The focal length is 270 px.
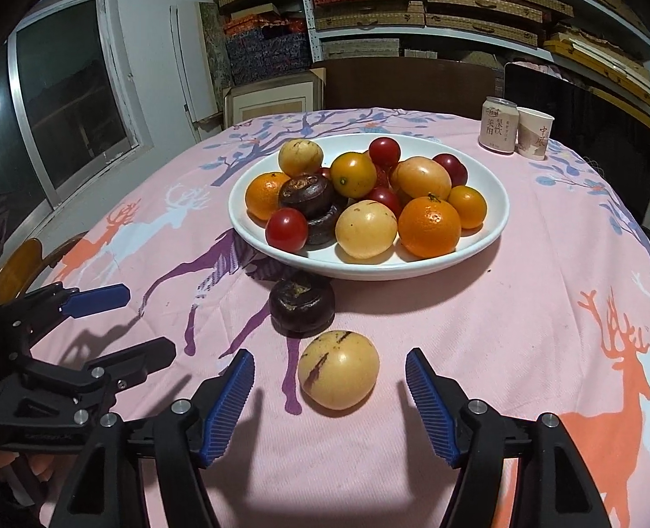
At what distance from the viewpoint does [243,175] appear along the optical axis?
263mm

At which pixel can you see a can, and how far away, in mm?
[499,124], 322 mm

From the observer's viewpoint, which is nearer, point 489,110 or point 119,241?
point 119,241

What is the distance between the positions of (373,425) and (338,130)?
1.602 ft

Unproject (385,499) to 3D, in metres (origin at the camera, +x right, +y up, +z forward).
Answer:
(0.027, -0.105, 0.085)

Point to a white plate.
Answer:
(483, 236)

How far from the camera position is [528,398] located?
3.99 inches

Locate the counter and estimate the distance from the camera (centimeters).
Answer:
(506, 336), 13.6 centimeters

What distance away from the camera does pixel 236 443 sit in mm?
115

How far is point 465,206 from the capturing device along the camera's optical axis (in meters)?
0.18

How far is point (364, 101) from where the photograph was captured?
3.805 ft

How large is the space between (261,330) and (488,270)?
169 millimetres

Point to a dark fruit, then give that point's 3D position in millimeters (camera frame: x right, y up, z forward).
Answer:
(302,308), at (-13, -25, 153)

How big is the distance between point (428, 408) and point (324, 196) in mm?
153

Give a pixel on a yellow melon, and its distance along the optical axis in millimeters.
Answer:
[338,369], 114 millimeters

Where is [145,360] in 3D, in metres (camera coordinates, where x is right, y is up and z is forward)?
(-0.091, -0.047, 0.109)

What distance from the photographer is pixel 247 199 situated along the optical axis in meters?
0.22

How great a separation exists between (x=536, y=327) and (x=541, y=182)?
264mm

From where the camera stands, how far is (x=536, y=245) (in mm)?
190

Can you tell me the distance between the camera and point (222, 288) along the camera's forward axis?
203 mm

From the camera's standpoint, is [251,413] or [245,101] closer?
[251,413]

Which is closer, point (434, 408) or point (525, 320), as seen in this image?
point (434, 408)
